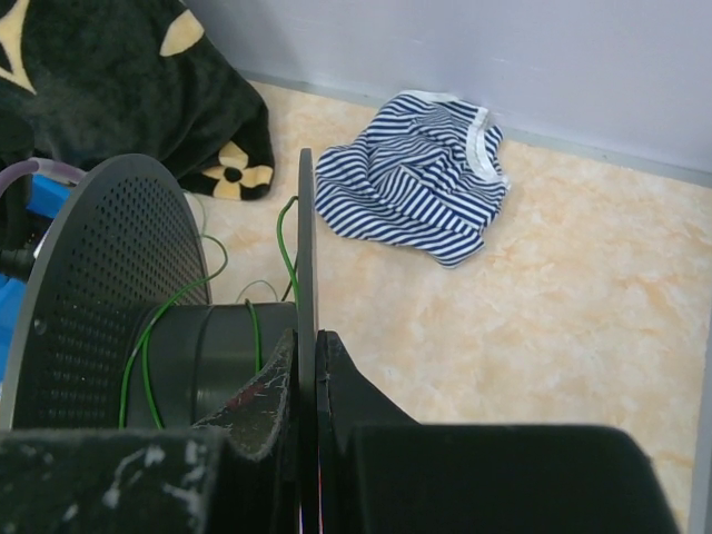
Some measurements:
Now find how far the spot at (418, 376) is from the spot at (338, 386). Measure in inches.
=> 18.0 in
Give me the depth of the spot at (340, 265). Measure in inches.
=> 23.4 in
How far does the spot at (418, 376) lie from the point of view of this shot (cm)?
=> 53.6 cm
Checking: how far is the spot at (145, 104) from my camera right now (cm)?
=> 55.0 cm
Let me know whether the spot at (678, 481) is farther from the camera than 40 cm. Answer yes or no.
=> yes
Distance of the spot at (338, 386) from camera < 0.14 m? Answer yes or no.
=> yes
